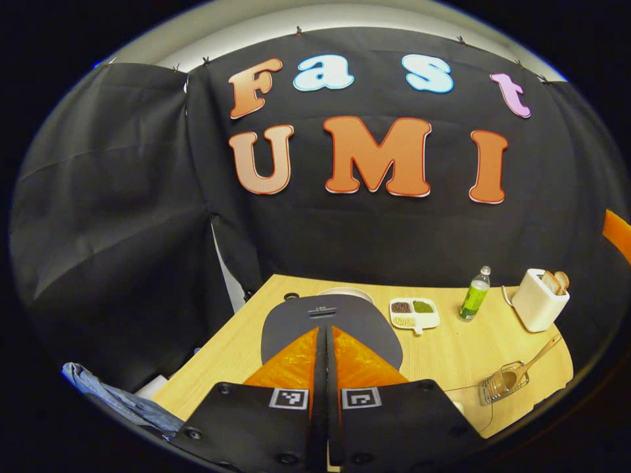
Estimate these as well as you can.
Query: Between point (x=175, y=301) and point (x=378, y=146), which is further from where the shot was taken?
Result: point (x=175, y=301)
Query: Estimate the true distance between point (x=279, y=204) and the green bottle @ (x=475, y=295). I need it in cm.
Result: 78.9
Query: Distance from camera to point (x=396, y=240): does it exceed 200 centimetres? Yes or no?
Result: no
Query: How far is the green bottle @ (x=475, y=295) from where the picture was taken? I need it in cm.
Result: 44.2
Query: I need the actual distance from point (x=175, y=301) to point (x=283, y=282), not the on-screen one. I need it in cm.
Result: 55.3
Query: Looking at this photo, is point (x=279, y=204) or point (x=294, y=146) farther from where the picture was taken?
Result: point (x=279, y=204)
